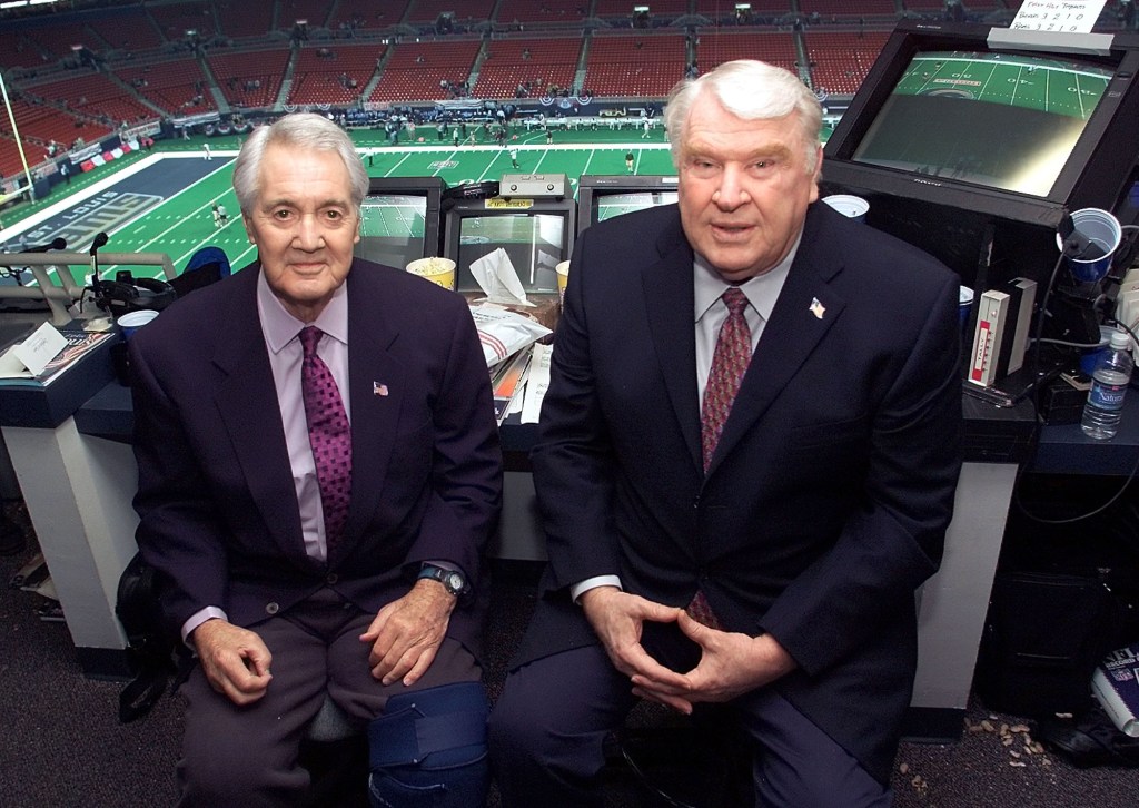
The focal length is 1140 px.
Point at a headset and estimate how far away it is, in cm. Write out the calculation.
Pixel: (132, 294)
Edge pixels: (95, 294), (177, 294)
Size in the image = 177 - 95 = 82 px
True size ≈ 16.4 cm
Depth = focal length * true size / size in the image = 1140 * 16.4 / 82 = 228.0 cm
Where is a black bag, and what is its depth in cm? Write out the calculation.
Pixel: (147, 642)
Edge pixels: (138, 553), (149, 710)
Size in the image = sqrt((149 - 138)^2 + (710 - 553)^2) = 157 px
True size ≈ 28.0 cm
Depth = focal length * true size / size in the image = 1140 * 28.0 / 157 = 203.3 cm
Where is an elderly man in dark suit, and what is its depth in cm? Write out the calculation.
Pixel: (736, 465)
Edge pixels: (759, 801), (788, 72)
Size in the image = sqrt((788 - 759)^2 + (801 - 72)^2) = 730 px
True size ≈ 106.8 cm
Depth = focal length * true size / size in the image = 1140 * 106.8 / 730 = 166.8 cm
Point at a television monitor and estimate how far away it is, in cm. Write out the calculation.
Pixel: (512, 234)
Edge pixels: (443, 236), (573, 238)
Size in the image = sqrt((573 - 443)^2 + (238 - 236)^2) = 130 px
True size ≈ 28.0 cm
Depth = focal length * true size / size in the image = 1140 * 28.0 / 130 = 245.5 cm
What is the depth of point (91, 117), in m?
3.07
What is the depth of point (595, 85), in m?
3.39
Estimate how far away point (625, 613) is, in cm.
171.0
